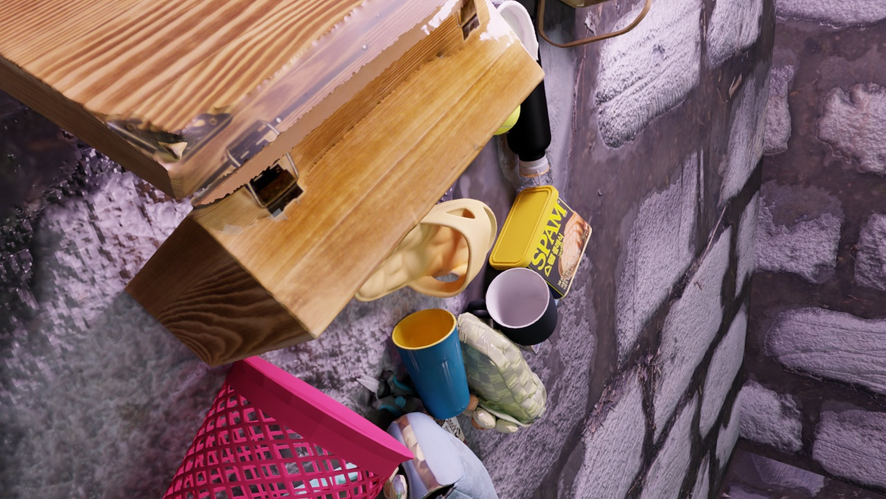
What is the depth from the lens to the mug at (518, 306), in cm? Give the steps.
Edges: (490, 283), (555, 327)
True size across the view ~ 10.8 cm
Size in pixels = sqrt((555 - 490)**2 + (327 - 283)**2) = 78 px
Focal length ~ 640 px
Depth = focal length * true size / size in pixels = 640 * 10.8 / 78 = 88.6 cm
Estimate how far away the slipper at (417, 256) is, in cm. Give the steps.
Edges: (461, 199), (371, 301)
True size across the view ~ 15.7 cm
Size in pixels = sqrt((461 - 371)**2 + (301 - 199)**2) = 136 px
Depth = focal length * true size / size in pixels = 640 * 15.7 / 136 = 73.9 cm
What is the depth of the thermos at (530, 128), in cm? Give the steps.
Edges: (540, 82), (551, 184)
True size across the view ~ 13.8 cm
Size in pixels = sqrt((551 - 540)**2 + (184 - 82)**2) = 103 px
Depth = focal length * true size / size in pixels = 640 * 13.8 / 103 = 85.7 cm
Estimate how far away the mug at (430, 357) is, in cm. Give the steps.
Edges: (420, 310), (441, 419)
True size across the view ~ 13.6 cm
Size in pixels = sqrt((441 - 420)**2 + (419 - 310)**2) = 111 px
Depth = focal length * true size / size in pixels = 640 * 13.6 / 111 = 78.4 cm
